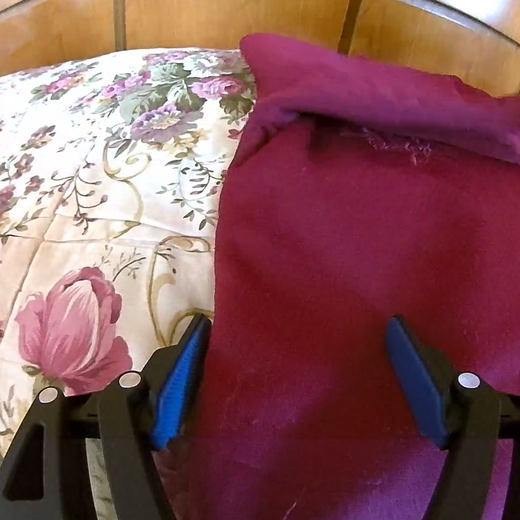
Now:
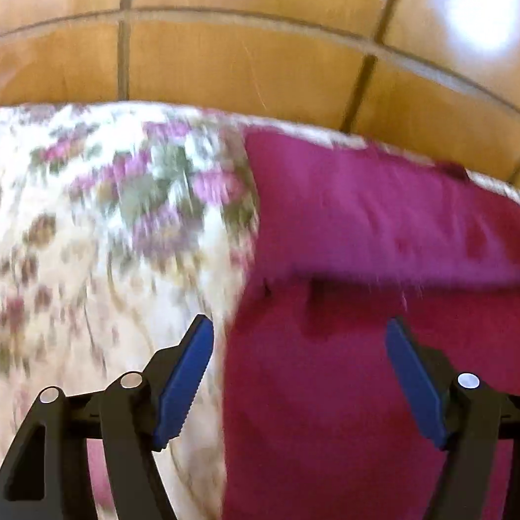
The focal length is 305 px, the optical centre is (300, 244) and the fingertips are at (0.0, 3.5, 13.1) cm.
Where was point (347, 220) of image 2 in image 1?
[343, 78]
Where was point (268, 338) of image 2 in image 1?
[270, 168]
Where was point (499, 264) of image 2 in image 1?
[499, 129]
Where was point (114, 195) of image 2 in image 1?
[114, 102]
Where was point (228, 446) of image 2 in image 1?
[218, 282]
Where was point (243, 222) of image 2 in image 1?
[242, 110]
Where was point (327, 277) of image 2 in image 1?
[326, 113]
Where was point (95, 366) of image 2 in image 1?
[77, 224]
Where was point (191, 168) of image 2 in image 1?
[190, 76]
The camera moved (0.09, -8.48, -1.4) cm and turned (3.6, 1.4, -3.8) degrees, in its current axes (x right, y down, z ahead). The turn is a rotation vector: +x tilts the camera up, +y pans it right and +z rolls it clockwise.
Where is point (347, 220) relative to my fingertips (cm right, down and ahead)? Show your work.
Same point in image 1: (343, 78)
Lens distortion: too large to triangulate
Depth: about 22.6 cm
Right of the camera = (x - centre x) * depth / focal length = (347 - 300) * 22.6 / 305 = 3.5 cm
Down from the camera = (y - centre y) * depth / focal length = (220 - 244) * 22.6 / 305 = -1.8 cm
From the fingertips = (right, down, depth) - fingertips = (3.5, -1.8, 22.6) - (0.0, 3.5, 13.1) = (3.5, -5.3, 9.5) cm
Between the fingers? no
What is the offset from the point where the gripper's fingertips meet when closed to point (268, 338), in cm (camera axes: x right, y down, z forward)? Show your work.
Same point in image 1: (270, 168)
Lens distortion: small
Corrected for the turn = (270, 168) rotated by (-3.6, -1.4, 3.8) degrees = (267, 186)
Disparity in y = 186 - 338 = -152 px
Pixels from centre = 186 - 244 = -58 px
Depth = (focal length * move down - pixels from centre * move ahead) / disparity = (305 * (-8.48) - (-58) * (-1.4)) / (-152) = (-2586.4 - 81.2) / (-152) = -2667.6 / (-152) = 17.6 cm
Right of the camera: about -1.9 cm
Down from the camera: about 5.6 cm
From the fingertips = (right, down, depth) - fingertips = (-1.9, 5.6, 17.6) - (0.0, 3.5, 13.1) = (-1.9, 2.1, 4.5) cm
Between the fingers? no
